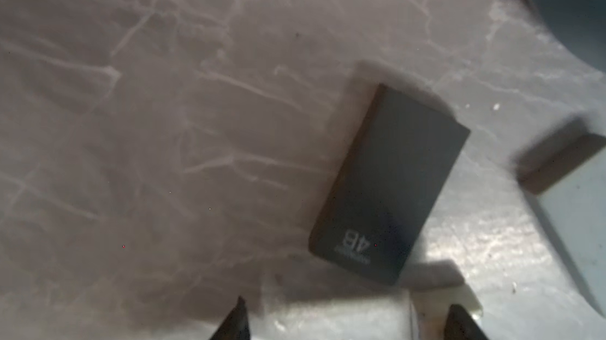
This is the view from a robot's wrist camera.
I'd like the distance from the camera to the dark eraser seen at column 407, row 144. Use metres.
Roughly 0.091m.
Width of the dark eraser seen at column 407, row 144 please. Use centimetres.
Roughly 2.5cm.
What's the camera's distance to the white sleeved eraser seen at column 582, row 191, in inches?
Roughly 3.8in.
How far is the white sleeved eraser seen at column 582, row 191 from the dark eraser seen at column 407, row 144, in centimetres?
Roughly 4.9cm.
